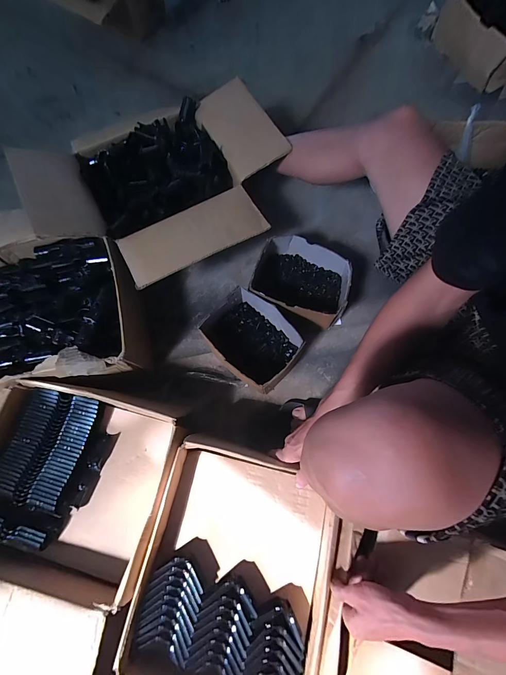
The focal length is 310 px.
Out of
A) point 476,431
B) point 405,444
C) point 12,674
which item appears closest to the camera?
point 405,444

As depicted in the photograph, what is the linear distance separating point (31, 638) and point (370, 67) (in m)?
1.610

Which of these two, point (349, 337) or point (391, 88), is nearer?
point (349, 337)

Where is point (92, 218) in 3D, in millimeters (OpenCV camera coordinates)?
(-321, -239, 620)

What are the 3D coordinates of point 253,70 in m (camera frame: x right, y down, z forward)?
(0.001, -0.813, 0.942)

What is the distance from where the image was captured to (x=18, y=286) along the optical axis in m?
0.660

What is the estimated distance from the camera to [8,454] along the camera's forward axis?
54.7 cm

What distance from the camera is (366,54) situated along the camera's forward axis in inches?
40.49

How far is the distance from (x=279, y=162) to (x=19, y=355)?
70.4 centimetres

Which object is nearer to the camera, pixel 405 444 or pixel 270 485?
pixel 405 444

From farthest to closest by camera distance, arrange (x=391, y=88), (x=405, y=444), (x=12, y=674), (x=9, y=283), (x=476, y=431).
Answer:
(x=391, y=88) > (x=9, y=283) > (x=12, y=674) > (x=476, y=431) > (x=405, y=444)

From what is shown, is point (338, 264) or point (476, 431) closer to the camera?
point (476, 431)

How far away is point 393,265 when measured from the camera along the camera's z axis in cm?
56.8

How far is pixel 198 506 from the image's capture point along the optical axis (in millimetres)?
538

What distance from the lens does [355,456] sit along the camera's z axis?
0.711 feet

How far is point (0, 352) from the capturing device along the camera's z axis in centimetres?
62.4

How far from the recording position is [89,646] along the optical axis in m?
0.436

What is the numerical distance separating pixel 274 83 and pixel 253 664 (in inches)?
56.19

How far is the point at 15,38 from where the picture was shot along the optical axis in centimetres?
89.2

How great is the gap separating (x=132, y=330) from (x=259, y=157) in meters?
0.470

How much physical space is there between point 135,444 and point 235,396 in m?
0.221

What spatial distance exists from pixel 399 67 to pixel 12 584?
65.54 inches

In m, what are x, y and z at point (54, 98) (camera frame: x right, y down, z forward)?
(-0.614, -0.738, 0.957)
